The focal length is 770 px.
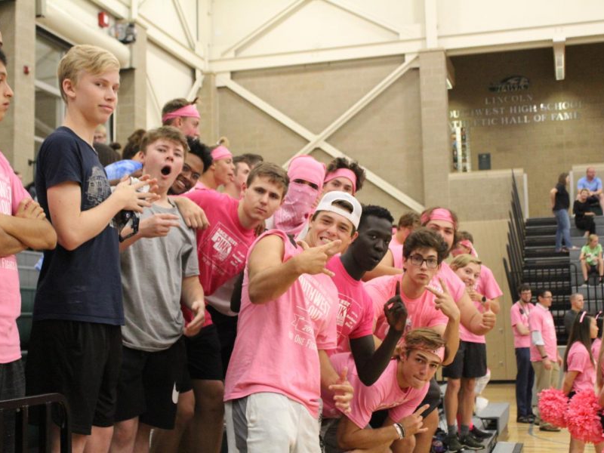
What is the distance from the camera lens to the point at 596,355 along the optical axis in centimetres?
814

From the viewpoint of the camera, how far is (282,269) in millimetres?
2947

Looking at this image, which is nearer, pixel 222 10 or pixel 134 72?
pixel 134 72

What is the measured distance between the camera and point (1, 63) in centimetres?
281

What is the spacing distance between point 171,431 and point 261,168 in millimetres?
1417

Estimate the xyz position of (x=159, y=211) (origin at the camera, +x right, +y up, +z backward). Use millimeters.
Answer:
(-691, 75, -3729)

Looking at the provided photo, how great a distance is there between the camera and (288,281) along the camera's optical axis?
298 cm

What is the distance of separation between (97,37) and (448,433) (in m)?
10.1

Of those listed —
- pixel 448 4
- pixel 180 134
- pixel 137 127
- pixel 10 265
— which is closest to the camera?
pixel 10 265

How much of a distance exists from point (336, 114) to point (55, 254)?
1500 centimetres

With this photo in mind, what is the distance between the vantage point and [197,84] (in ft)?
58.3

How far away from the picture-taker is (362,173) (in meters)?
4.98

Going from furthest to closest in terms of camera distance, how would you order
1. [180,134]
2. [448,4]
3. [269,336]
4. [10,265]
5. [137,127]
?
[448,4] → [137,127] → [180,134] → [269,336] → [10,265]

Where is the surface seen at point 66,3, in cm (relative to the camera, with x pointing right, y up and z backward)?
(-401, 379, -1308)

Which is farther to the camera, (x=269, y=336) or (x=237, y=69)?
(x=237, y=69)

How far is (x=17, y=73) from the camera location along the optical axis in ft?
36.4

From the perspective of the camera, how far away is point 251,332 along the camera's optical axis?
3.19 meters

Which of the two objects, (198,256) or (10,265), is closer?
(10,265)

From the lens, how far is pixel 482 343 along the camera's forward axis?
23.7 feet

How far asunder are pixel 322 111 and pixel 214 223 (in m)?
13.8

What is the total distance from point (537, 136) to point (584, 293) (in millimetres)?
6788

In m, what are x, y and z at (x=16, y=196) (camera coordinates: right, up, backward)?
(-1.04, 0.11, -2.81)

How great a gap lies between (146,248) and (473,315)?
2.86m
